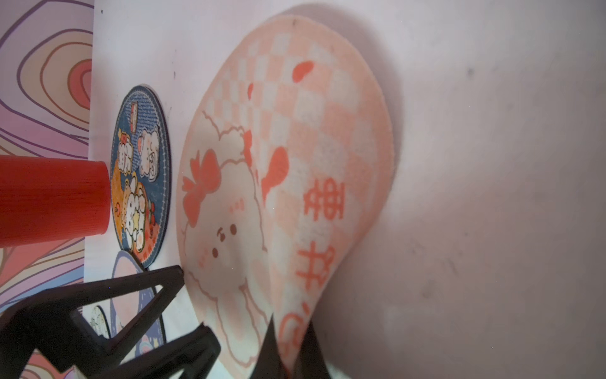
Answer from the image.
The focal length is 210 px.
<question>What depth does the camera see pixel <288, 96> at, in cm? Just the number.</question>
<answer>8.6</answer>
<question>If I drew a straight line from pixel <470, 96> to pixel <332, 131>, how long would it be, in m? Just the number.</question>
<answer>0.040</answer>
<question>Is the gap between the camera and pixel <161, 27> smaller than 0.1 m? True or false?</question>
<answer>false</answer>
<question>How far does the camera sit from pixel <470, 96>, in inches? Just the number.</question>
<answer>2.3</answer>
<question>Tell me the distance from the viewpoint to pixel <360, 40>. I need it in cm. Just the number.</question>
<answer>7.5</answer>
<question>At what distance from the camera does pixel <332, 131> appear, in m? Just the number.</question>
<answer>0.076</answer>
